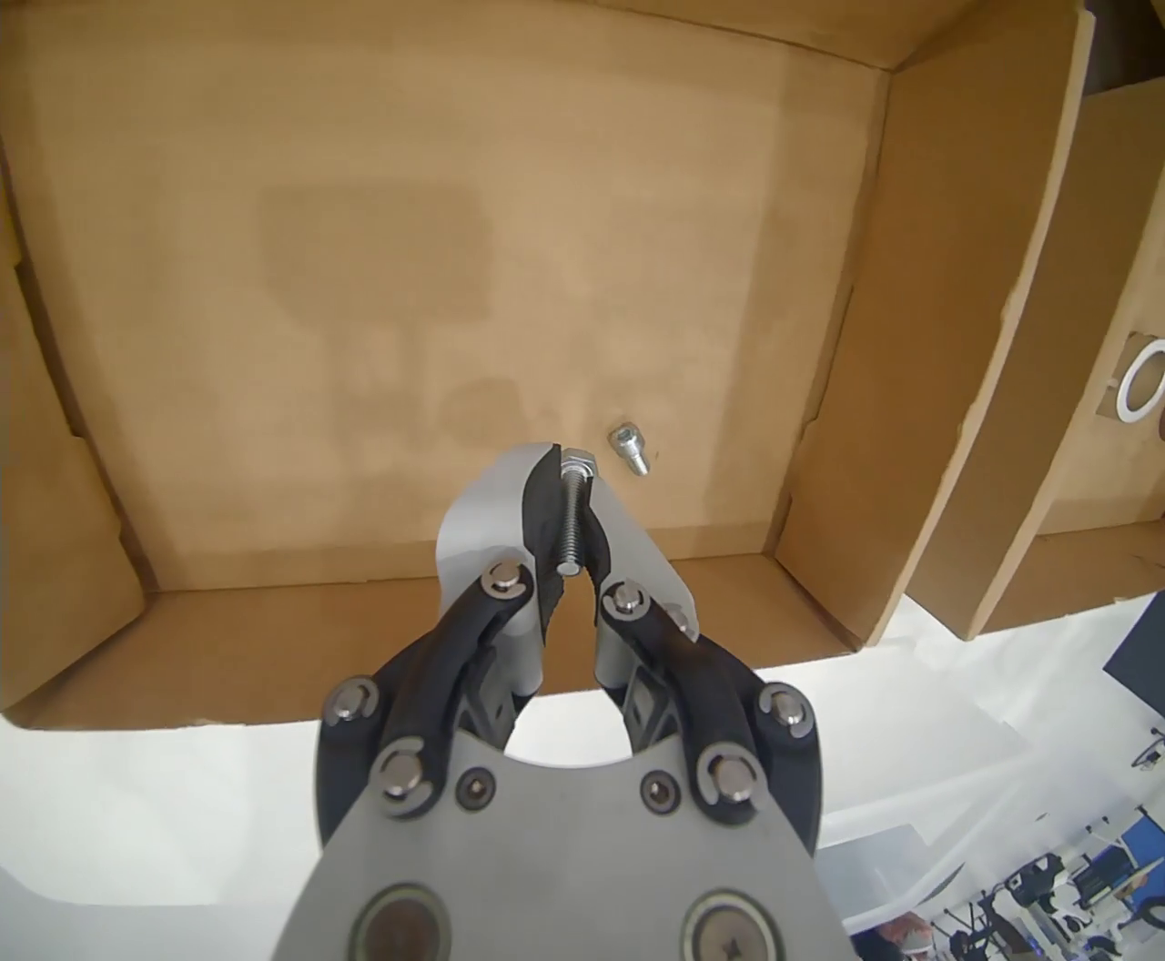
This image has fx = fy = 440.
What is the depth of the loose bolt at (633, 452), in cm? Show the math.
Real size ≈ 2.4 cm
Edges: (617, 425), (647, 474)
Size in the image = sqrt((647 - 617)^2 + (474 - 425)^2) = 57 px
Distance from the camera = focal length * real size / size in the image = 440 * 2.4 / 57 = 18.5 cm
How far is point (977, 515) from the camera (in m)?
0.17
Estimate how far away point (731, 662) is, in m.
0.08
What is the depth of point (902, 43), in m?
0.12
